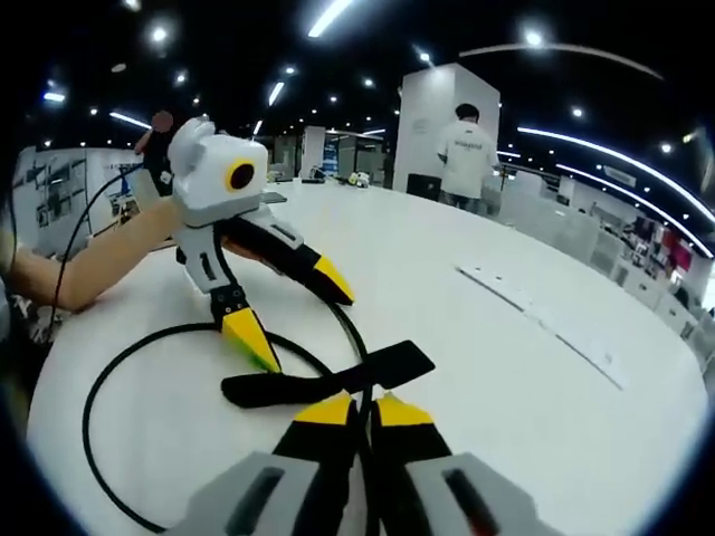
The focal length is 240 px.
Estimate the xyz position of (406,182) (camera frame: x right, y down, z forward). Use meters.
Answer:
(0.615, -1.383, 2.950)

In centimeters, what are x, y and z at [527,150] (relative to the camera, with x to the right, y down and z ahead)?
(377.9, -303.7, 367.0)

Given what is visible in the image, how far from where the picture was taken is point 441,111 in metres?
2.222

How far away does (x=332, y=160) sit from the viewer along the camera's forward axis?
5.490 m

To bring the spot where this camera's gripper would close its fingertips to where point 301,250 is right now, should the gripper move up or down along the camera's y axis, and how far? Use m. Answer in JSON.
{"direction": "up", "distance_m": 0.085}

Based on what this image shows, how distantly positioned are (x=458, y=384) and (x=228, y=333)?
159 millimetres

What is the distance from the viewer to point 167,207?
14.9 centimetres

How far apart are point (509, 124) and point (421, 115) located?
8.188ft

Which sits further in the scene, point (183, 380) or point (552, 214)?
point (552, 214)

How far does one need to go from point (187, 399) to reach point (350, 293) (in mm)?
161

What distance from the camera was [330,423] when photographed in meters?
0.083

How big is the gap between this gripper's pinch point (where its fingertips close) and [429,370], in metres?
0.047

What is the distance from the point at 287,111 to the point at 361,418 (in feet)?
20.319

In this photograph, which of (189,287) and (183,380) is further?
(189,287)

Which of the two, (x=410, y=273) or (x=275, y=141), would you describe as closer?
(x=410, y=273)

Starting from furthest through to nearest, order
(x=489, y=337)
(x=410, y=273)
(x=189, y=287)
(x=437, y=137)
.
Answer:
1. (x=437, y=137)
2. (x=410, y=273)
3. (x=189, y=287)
4. (x=489, y=337)

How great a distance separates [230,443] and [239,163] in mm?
179

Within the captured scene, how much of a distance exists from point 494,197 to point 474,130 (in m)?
0.746

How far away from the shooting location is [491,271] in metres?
0.327

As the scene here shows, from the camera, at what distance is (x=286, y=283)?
24.8 centimetres

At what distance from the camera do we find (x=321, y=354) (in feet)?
0.530

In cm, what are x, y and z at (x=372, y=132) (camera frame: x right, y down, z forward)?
(29.3, -380.6, 500.4)

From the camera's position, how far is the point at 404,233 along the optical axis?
46.2 cm

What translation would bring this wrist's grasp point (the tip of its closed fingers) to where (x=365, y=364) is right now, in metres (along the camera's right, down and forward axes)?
(-0.008, 0.001, 0.029)

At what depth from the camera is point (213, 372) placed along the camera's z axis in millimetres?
130

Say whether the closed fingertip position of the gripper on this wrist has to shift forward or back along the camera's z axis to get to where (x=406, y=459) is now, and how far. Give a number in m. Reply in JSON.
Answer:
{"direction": "back", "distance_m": 0.067}

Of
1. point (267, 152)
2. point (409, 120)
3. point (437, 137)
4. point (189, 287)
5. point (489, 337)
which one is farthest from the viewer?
point (409, 120)
